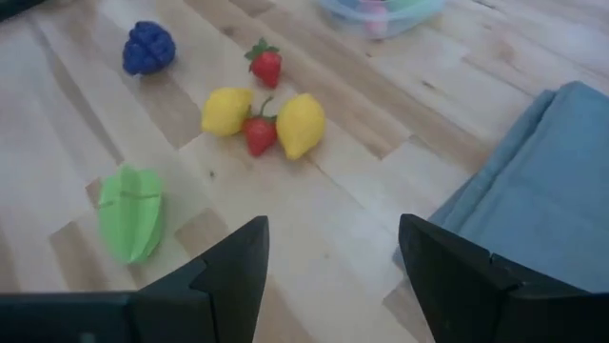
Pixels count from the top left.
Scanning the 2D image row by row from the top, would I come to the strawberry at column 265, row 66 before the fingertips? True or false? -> True.
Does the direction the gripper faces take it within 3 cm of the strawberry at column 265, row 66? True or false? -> False.
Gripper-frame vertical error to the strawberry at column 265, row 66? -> Up 4.7 cm.
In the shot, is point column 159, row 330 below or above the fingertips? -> Below.
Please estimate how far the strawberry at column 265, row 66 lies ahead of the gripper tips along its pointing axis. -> About 24.2 cm.
